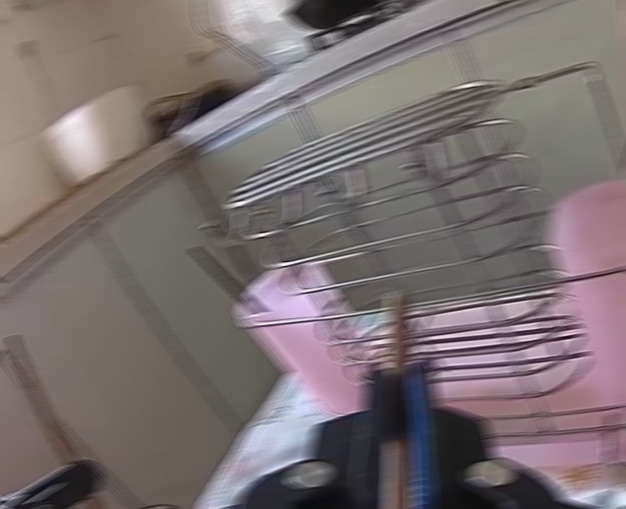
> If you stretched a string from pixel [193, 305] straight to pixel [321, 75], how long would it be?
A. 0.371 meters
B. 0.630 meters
B
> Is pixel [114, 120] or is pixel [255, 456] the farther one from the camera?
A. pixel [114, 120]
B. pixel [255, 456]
A
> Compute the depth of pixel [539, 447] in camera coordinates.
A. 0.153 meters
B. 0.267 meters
B
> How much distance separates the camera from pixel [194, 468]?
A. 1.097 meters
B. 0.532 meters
A
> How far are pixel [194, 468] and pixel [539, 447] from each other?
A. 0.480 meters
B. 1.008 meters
B
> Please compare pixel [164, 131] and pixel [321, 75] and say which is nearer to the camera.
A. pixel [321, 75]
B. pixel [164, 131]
A
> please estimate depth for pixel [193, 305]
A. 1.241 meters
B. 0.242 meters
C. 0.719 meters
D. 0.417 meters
A
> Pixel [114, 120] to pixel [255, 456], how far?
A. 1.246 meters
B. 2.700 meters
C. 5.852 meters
A
